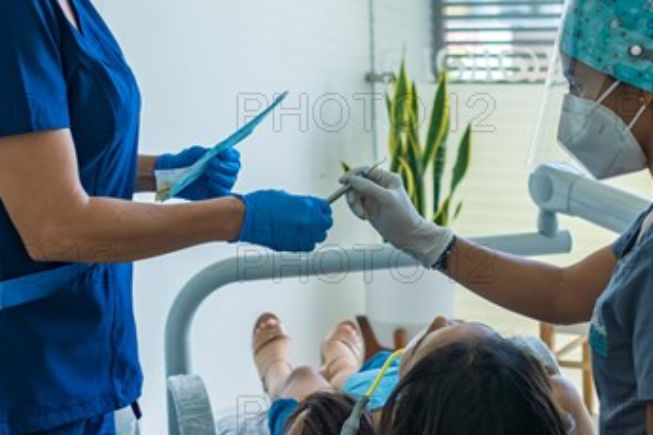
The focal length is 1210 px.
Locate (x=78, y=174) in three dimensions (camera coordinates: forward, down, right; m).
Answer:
(1.46, -0.05, -0.29)

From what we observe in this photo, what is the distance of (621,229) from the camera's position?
1.81 meters

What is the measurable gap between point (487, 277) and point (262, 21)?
1.99m

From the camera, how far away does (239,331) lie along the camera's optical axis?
3655 mm

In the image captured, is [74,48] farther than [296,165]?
No

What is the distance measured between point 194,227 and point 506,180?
287 centimetres

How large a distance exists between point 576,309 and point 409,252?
0.25 m

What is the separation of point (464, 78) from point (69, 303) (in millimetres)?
2930

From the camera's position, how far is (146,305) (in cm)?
315

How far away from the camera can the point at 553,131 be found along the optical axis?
60.6 inches

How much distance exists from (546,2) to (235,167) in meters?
2.59

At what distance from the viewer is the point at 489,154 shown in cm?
424

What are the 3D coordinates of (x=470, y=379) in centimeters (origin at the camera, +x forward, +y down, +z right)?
(165, 22, 20)

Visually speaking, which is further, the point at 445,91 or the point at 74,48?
the point at 445,91

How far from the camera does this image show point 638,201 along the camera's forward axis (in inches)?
71.0

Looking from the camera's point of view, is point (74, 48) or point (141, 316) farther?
point (141, 316)

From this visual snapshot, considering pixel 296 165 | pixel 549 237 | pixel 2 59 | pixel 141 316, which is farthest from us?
pixel 296 165

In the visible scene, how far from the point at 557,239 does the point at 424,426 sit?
19.7 inches

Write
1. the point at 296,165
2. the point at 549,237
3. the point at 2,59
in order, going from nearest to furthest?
the point at 2,59, the point at 549,237, the point at 296,165

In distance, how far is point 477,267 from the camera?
5.77ft

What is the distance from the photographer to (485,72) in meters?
4.26

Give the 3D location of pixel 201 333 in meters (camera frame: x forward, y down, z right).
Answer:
(3.47, 0.33, -0.35)

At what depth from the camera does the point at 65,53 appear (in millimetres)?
1489
